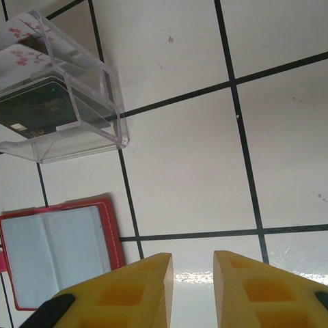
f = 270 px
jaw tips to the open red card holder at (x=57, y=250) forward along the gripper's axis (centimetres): 12
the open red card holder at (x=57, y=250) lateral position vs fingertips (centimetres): left by 12
